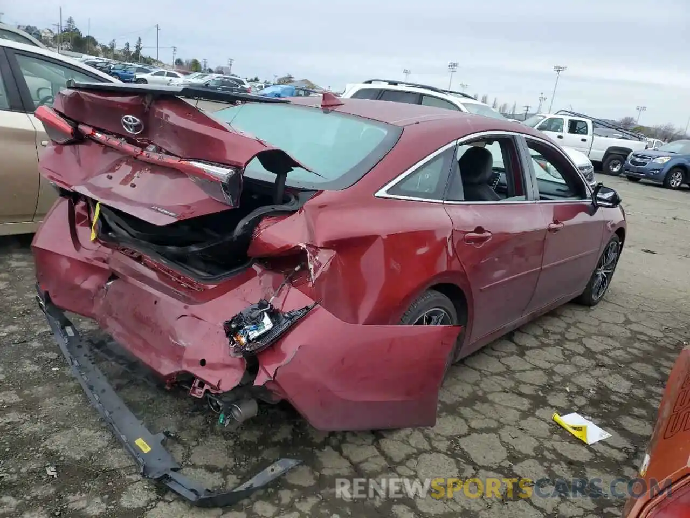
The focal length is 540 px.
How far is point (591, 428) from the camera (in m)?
3.06
